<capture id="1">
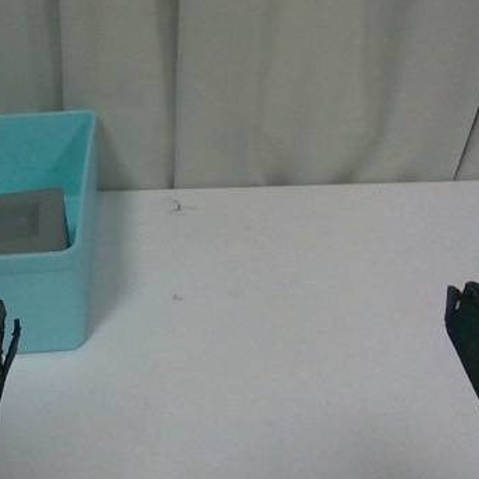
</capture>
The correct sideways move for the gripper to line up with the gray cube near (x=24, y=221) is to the left.
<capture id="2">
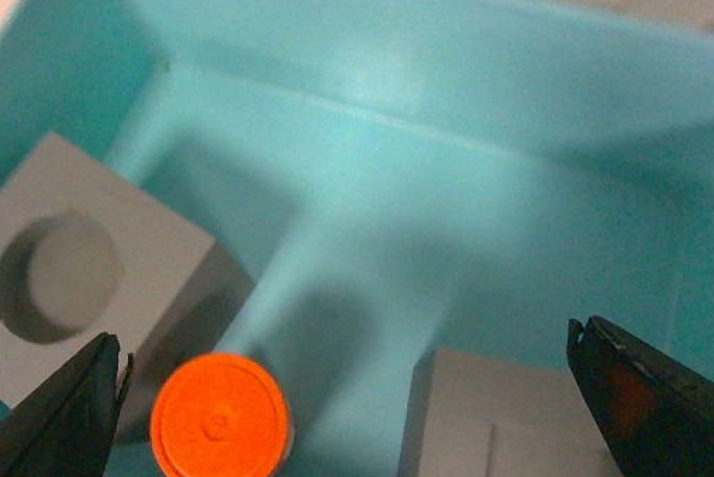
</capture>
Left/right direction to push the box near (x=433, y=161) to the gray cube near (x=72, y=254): left.
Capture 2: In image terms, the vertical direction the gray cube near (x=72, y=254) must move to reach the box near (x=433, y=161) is up.
